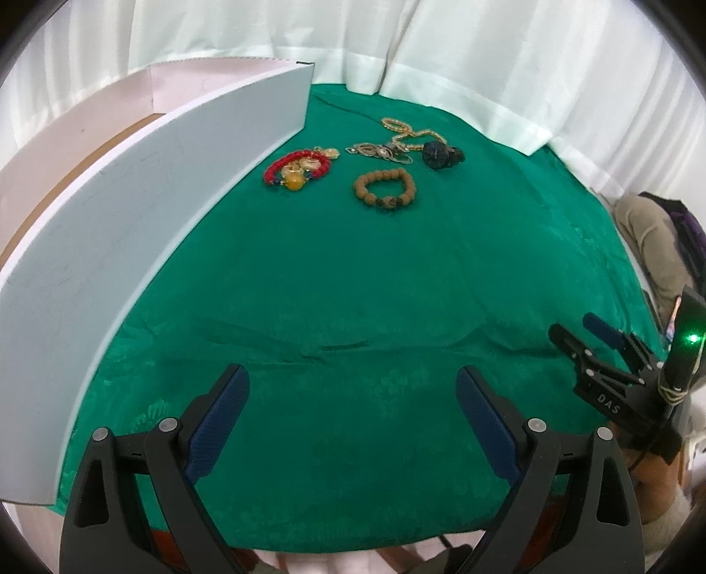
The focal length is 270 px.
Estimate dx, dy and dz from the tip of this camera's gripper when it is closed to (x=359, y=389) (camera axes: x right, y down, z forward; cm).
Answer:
(0.6, 2.3, 2.6)

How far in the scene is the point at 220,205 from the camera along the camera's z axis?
0.22 meters

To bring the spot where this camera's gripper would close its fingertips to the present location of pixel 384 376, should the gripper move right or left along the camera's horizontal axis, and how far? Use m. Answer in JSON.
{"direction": "right", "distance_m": 0.022}

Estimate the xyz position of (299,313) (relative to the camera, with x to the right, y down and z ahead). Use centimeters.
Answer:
(-3.3, 1.3, 17.7)

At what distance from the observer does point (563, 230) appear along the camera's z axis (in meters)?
0.34

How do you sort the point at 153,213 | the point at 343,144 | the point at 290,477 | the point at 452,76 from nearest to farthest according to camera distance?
1. the point at 290,477
2. the point at 153,213
3. the point at 343,144
4. the point at 452,76

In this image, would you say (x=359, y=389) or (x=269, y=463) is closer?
(x=269, y=463)

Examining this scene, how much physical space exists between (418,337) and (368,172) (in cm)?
18.7

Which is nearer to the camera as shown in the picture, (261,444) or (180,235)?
(261,444)

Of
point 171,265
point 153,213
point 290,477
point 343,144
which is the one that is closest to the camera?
point 290,477

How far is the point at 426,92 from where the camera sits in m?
0.47

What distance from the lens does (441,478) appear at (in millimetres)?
132

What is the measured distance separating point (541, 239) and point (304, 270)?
1.070ft

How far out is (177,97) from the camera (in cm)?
27.7

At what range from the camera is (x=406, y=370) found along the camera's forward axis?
0.559 ft

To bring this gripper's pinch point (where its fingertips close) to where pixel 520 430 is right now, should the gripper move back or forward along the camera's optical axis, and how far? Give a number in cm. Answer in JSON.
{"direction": "back", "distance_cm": 6.7}

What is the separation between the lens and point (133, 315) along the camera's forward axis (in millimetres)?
145

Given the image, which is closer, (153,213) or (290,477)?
(290,477)

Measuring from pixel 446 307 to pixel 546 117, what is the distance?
627 mm

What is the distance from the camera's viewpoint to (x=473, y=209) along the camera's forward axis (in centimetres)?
29.7

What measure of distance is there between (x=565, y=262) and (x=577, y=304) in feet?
0.24

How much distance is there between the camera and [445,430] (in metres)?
0.15

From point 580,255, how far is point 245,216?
47.6 cm

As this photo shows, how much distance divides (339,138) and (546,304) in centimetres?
33.1

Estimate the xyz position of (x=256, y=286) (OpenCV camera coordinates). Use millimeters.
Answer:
(-64, -5, 181)

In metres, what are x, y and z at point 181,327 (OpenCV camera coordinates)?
(-0.110, 0.023, 0.151)

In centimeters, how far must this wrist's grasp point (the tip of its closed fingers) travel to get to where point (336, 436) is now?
4.7
